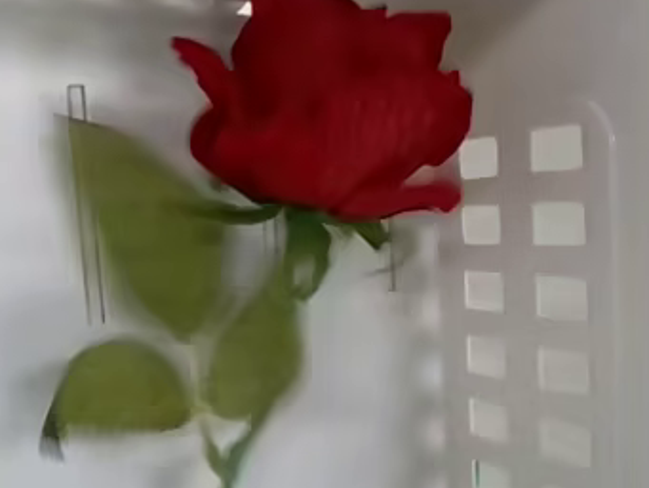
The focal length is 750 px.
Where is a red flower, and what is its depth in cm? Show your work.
Position in the image: (313, 96)
Edge pixels: (194, 72), (467, 128)
Span in pixels = sqrt((467 - 194)**2 + (128 - 72)**2) = 279 px
Actual span ~ 8.0 cm
Depth = focal length * actual span / span in pixels = 750 * 8.0 / 279 = 21.5 cm
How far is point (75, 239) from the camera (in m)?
0.225
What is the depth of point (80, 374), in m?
0.216
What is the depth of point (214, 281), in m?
0.226
